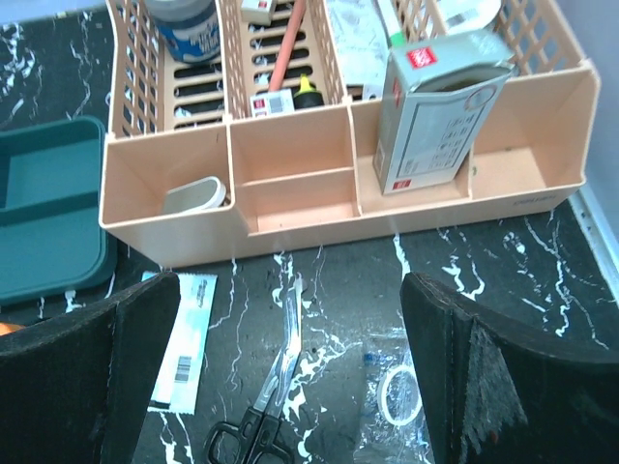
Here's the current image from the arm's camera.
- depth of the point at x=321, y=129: 10.4 inches
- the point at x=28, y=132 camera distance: 13.5 inches
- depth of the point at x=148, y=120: 12.6 inches
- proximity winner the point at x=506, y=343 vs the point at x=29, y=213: the point at x=506, y=343
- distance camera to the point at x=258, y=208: 11.5 inches
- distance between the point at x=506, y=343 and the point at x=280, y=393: 8.6 inches
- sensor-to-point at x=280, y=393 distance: 10.5 inches
